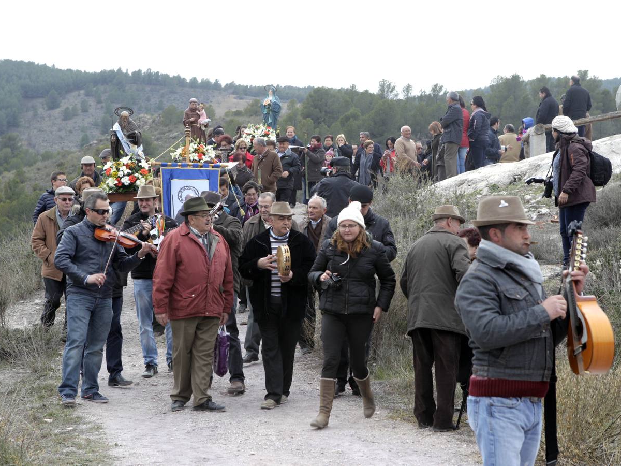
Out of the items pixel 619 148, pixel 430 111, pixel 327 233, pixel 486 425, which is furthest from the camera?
pixel 430 111

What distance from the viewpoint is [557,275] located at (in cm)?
1082

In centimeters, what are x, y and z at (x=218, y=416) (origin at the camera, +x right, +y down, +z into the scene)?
(-92, 182, 774)

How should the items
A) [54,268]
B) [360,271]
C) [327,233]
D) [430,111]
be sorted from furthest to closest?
1. [430,111]
2. [54,268]
3. [327,233]
4. [360,271]

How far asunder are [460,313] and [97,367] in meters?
5.41

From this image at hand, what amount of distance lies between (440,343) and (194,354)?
2510 millimetres

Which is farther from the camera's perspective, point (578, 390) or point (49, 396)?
point (49, 396)

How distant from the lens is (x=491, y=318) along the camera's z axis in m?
3.94

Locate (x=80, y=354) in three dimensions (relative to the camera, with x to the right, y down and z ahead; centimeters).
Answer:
(-240, 128, 818)

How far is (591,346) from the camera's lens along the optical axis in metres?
3.99

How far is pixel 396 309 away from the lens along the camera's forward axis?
376 inches

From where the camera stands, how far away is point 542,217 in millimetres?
14671

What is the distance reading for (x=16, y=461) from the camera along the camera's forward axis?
18.6 feet

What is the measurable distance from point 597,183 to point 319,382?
14.5 feet

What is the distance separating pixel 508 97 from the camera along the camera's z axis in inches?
1742

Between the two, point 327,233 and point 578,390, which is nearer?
point 578,390

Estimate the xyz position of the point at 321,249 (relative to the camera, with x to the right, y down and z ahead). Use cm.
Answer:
(11, 16, 751)

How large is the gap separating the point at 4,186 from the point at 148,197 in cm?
4378

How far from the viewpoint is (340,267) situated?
734cm

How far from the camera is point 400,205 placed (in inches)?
606

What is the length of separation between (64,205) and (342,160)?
396 centimetres

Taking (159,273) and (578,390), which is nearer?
(578,390)

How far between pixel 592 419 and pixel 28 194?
1599 inches
